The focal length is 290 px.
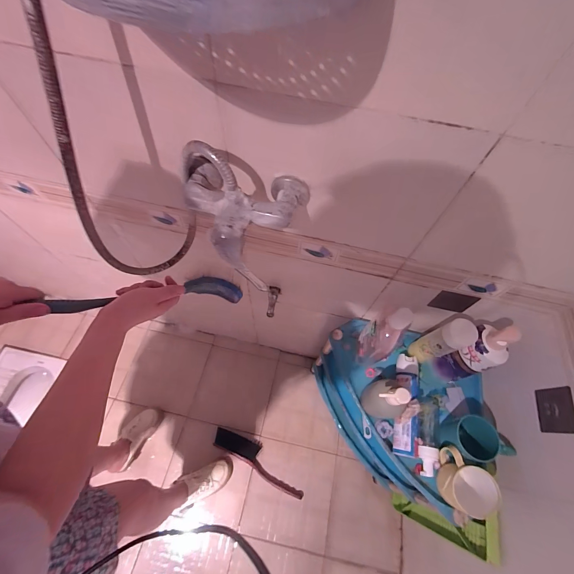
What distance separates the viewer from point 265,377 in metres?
1.23

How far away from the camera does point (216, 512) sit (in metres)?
0.99

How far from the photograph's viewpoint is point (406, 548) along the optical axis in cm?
101.9

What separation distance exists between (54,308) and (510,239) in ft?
2.17

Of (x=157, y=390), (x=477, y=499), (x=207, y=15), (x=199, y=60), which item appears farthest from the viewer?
(x=157, y=390)

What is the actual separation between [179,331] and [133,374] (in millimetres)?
255

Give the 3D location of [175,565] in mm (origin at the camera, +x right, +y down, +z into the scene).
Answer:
(-362, 908, 934)

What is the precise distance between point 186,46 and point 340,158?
216 millimetres

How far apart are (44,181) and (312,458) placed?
3.825 feet

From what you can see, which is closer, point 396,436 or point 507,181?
point 507,181

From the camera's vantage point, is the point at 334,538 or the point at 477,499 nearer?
the point at 477,499

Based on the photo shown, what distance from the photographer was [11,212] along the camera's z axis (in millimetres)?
731

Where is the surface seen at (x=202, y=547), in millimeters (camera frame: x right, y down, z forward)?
(-282, 871, 957)

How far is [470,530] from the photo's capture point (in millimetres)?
657

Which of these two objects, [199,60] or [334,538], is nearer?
[199,60]

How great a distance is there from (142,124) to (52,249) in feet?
2.28

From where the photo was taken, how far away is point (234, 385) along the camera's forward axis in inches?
47.41

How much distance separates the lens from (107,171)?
51.5 centimetres

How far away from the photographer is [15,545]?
0.21 m

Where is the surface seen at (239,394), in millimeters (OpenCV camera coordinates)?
(-195, 446, 1186)

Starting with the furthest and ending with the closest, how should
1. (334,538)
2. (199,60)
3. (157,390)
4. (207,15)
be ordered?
(157,390)
(334,538)
(199,60)
(207,15)

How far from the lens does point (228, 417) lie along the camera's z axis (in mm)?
1136

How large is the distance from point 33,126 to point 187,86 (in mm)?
305
